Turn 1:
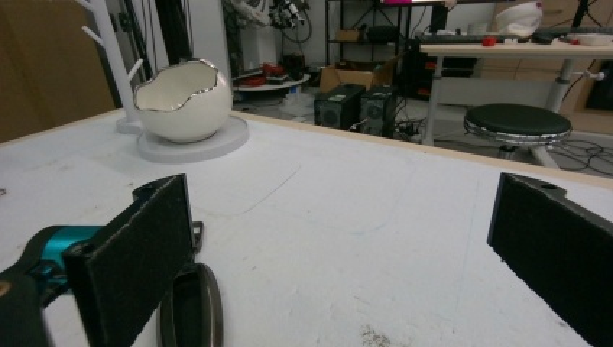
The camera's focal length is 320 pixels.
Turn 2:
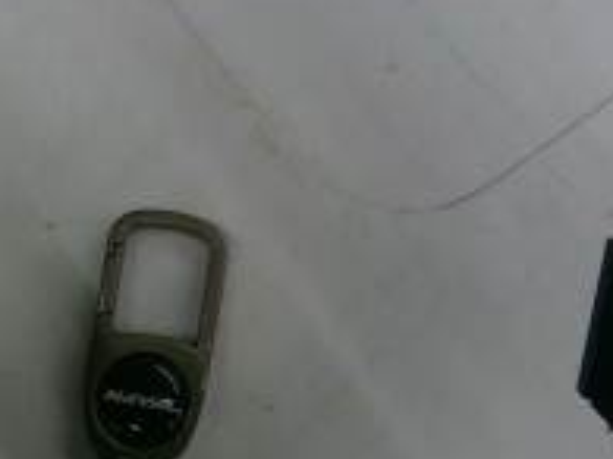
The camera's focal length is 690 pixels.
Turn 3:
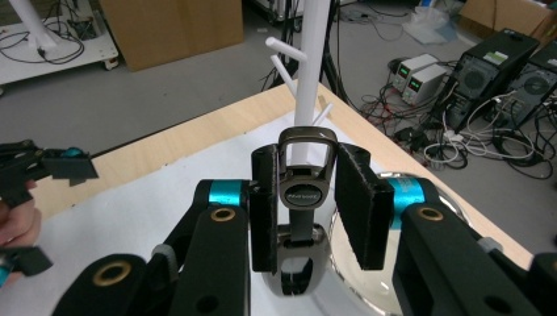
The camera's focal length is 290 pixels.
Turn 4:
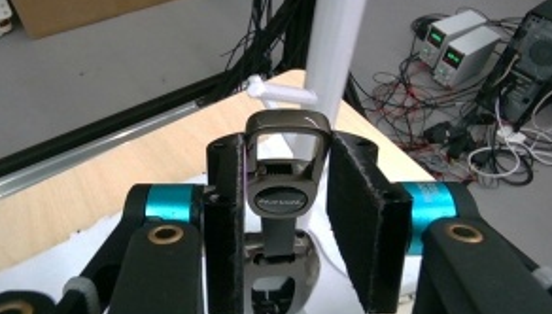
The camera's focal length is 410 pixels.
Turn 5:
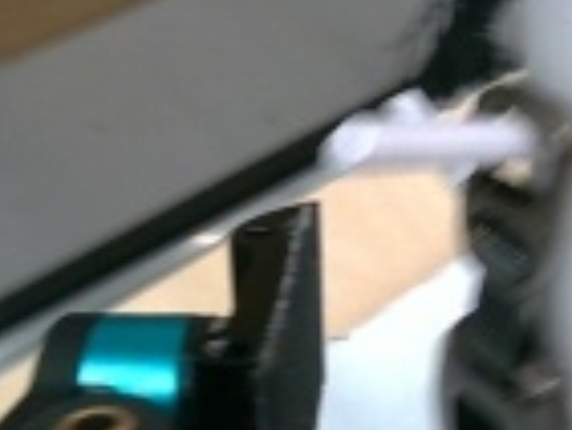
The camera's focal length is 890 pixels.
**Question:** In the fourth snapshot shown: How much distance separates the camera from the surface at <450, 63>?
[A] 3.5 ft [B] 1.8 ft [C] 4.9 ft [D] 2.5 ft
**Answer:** C

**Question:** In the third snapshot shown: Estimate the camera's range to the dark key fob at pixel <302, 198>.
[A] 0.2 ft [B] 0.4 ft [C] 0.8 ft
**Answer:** B

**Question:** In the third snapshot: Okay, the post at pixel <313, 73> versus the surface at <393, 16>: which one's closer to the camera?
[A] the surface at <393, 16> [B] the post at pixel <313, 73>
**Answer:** B

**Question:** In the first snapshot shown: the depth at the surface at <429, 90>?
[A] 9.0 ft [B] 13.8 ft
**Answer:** A

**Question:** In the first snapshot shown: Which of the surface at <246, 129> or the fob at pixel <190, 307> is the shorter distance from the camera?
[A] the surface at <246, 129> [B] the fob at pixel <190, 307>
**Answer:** B

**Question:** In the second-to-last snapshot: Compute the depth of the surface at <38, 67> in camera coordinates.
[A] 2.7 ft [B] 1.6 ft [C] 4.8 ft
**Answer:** C

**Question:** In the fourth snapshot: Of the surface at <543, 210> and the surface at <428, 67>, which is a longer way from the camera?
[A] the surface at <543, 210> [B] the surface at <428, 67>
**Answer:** B

